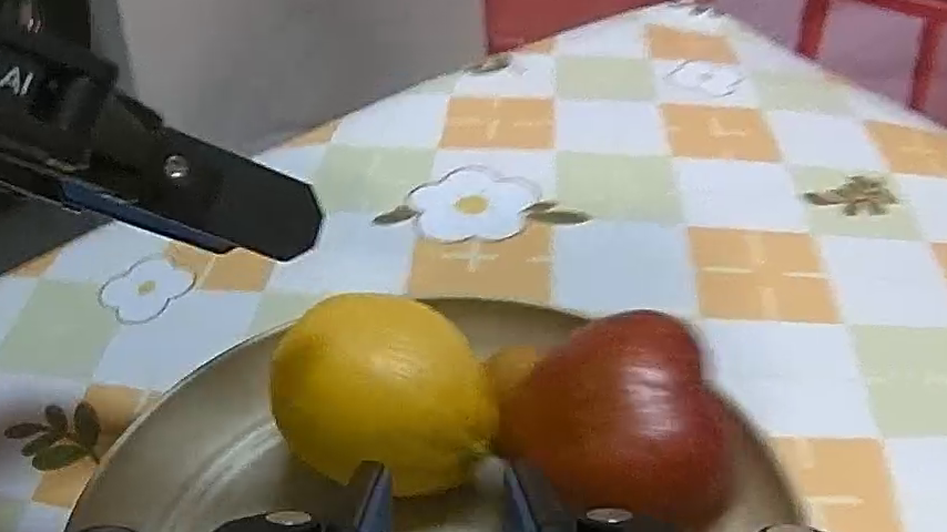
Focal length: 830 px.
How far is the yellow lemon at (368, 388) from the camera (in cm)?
22.1
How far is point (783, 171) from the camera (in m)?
0.355
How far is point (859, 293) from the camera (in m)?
0.288
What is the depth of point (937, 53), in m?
0.681
